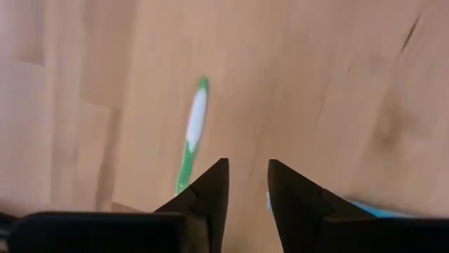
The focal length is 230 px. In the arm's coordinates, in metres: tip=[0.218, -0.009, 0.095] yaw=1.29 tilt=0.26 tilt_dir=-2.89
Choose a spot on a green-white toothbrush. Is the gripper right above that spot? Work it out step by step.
Green-white toothbrush: at (200, 100)
Going straight down, the gripper lands at: (253, 134)
Offset right in the picture ~ -0.051 m
Offset up in the picture ~ 0.031 m
Picture right, in the arm's axes = (cos(yaw), sin(yaw)) = (cos(1.29), sin(1.29)) = (0.277, 0.961)
Picture up, in the arm's axes = (-sin(yaw), cos(yaw)) = (-0.961, 0.277)
Move = offset right * picture right + offset up * picture up = -0.051 * (0.277, 0.961) + 0.031 * (-0.961, 0.277) = (-0.044, -0.040) m
Target = tip + move = (0.218, -0.009) + (-0.044, -0.040) = (0.174, -0.049) m
Length of the move = sqrt((-0.044)**2 + (-0.040)**2) = 0.059 m
Lined up (within 0.02 m)? 0.059 >= 0.02, so no
